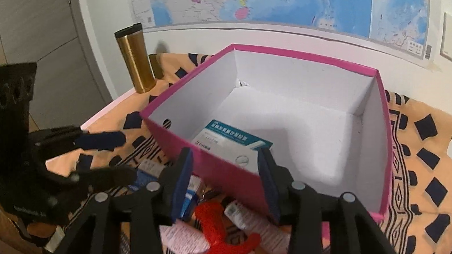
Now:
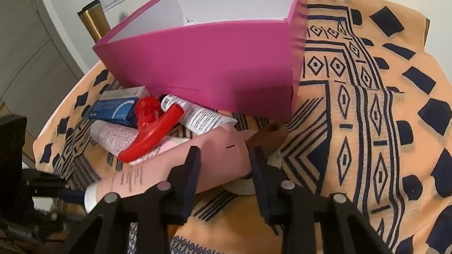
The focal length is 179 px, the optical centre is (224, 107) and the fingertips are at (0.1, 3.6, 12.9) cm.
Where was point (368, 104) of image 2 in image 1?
[394, 226]
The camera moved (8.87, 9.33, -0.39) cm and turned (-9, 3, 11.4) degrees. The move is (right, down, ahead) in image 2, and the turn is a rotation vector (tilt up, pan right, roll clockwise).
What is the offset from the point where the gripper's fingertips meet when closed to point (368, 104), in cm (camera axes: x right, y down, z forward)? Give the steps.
In image 1: (394, 226)
Lens distortion: too large to triangulate
Estimated depth ≈ 14.3 cm
Right of the camera ≈ 15.1 cm
Down from the camera ≈ -0.3 cm
From the fingertips = (right, down, depth) - fingertips = (15.1, -0.3, 14.3) - (0.1, 3.6, 12.9) = (15.0, -3.9, 1.4) cm
If I closed now, would that point be between the fingertips? no
